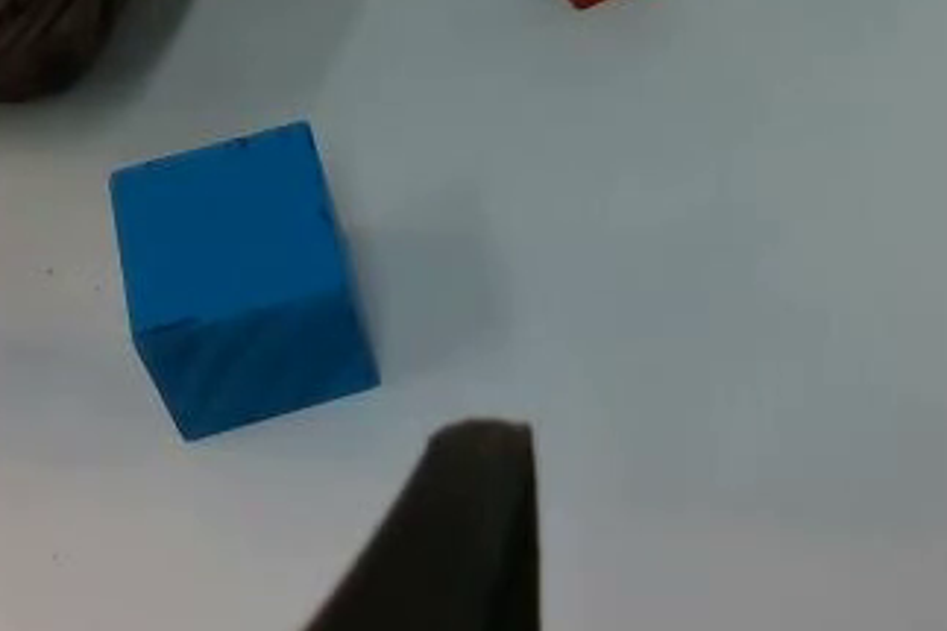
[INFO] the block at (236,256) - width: 49 mm.
